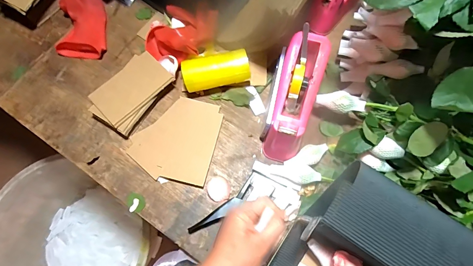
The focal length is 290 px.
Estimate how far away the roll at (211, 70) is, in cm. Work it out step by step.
Opposite edges: (182, 76), (248, 63)
Real size ≈ 12.6 cm
Size in pixels = sqrt((248 - 182)^2 + (76 - 63)^2) = 67 px
Depth = focal length * real size / size in pixels = 290 * 12.6 / 67 = 54.5 cm
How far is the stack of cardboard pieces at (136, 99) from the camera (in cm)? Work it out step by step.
Opposite edges: (155, 59), (103, 120)
Real size ≈ 15.0 cm
Size in pixels = sqrt((155 - 103)^2 + (120 - 59)^2) = 80 px
Depth = focal length * real size / size in pixels = 290 * 15.0 / 80 = 54.4 cm
